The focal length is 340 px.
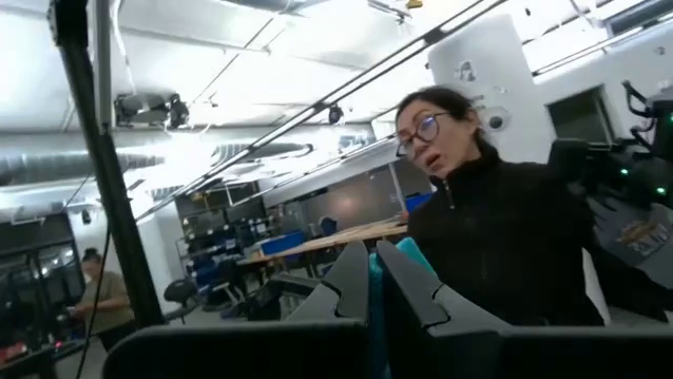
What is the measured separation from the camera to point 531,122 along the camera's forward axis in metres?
3.068

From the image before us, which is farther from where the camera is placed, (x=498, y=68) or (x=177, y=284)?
(x=177, y=284)

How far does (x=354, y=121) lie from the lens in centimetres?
559.6

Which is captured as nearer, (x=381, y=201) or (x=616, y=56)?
(x=616, y=56)

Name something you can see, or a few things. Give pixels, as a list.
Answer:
- person (496, 231)

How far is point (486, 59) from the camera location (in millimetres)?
3129

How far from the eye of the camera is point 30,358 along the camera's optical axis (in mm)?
2706

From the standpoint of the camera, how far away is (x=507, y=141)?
10.175ft

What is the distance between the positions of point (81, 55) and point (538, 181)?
34.16 inches

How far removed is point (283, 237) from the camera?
5486mm

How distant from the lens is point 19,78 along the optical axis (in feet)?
9.912

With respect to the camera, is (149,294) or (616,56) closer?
(149,294)

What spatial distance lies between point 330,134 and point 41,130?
143.76 inches

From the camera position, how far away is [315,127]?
18.141ft

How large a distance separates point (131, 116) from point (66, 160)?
1.130 meters

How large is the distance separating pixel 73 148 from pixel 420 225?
4700 mm

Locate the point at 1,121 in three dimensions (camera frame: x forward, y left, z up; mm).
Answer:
(3493, 3415, 689)

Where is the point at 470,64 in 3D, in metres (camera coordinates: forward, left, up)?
(3.157, -1.249, 1.156)
